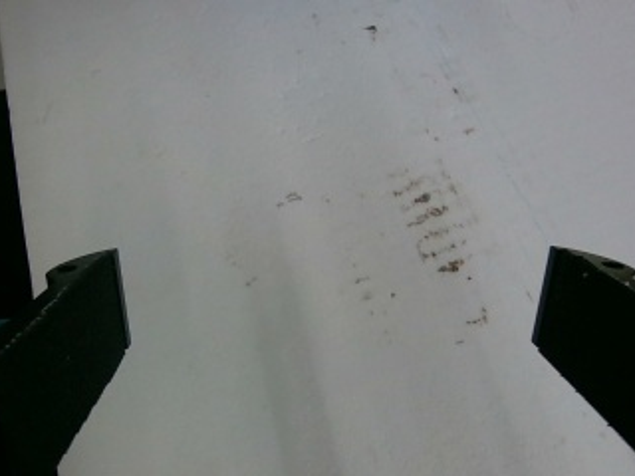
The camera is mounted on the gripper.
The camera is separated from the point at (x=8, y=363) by 58 mm.
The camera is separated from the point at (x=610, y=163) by 292 mm.
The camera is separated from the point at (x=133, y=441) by 217 mm.
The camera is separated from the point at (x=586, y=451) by 238 mm.
